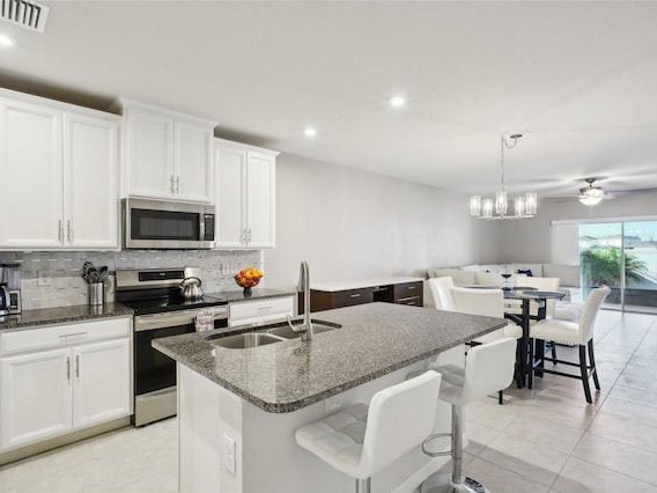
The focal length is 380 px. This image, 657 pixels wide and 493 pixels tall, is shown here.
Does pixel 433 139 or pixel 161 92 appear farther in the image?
pixel 433 139

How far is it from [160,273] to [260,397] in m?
2.62

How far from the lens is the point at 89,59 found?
236 centimetres

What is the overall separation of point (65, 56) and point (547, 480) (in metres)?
3.78

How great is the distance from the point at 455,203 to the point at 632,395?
4879mm

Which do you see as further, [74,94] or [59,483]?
[74,94]

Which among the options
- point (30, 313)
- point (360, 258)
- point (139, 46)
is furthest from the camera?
point (360, 258)

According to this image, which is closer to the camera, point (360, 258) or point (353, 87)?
point (353, 87)

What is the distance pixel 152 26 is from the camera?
2.00 m

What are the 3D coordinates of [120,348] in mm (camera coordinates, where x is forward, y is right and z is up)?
(2742, -1469, -727)

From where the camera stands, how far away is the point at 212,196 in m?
3.43

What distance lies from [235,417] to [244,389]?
25 centimetres

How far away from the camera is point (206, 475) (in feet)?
5.29

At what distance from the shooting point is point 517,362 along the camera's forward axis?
3.52m

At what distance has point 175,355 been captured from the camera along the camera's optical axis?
159 centimetres

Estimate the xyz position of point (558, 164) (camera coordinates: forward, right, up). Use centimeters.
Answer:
(494, 310, 110)

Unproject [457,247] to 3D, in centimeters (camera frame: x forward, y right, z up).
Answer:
(774, 270, -1)

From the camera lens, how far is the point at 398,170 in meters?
5.58

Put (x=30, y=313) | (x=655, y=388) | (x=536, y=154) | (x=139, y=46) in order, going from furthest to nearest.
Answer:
(x=536, y=154), (x=655, y=388), (x=30, y=313), (x=139, y=46)

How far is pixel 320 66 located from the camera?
2.41 metres

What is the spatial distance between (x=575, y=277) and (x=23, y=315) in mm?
8692

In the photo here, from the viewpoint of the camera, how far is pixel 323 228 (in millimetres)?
5012

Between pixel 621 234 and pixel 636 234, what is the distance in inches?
9.6
